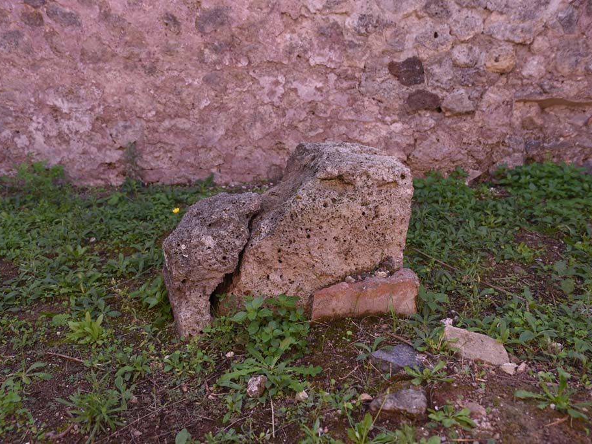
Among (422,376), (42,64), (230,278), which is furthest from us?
(42,64)

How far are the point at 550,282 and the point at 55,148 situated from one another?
378 centimetres

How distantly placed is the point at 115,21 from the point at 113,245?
186cm

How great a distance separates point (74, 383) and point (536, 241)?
285 centimetres

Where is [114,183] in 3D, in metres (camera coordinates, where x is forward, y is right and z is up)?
(4.21, -1.58, 0.34)

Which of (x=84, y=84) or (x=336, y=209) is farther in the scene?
(x=84, y=84)

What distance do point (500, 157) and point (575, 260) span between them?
1631 mm

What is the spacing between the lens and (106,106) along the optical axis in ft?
13.1

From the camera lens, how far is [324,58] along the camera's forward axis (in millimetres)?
4066

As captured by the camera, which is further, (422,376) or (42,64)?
(42,64)

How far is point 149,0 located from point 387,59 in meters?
1.98

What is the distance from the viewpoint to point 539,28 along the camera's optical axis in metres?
4.06

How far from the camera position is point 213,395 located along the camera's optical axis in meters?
2.06

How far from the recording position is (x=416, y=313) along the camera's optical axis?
243 cm

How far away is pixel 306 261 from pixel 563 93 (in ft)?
10.4

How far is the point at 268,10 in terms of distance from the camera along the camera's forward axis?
3.93 metres

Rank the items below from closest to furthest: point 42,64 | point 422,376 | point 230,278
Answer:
1. point 422,376
2. point 230,278
3. point 42,64

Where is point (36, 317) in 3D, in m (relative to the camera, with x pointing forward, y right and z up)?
(2.53, -1.36, -0.50)

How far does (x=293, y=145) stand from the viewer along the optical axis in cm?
427

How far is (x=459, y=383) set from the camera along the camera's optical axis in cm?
200

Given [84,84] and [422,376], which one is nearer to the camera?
[422,376]

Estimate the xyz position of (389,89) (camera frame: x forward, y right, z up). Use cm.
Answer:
(417, 80, 113)

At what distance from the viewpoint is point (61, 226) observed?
3408 millimetres
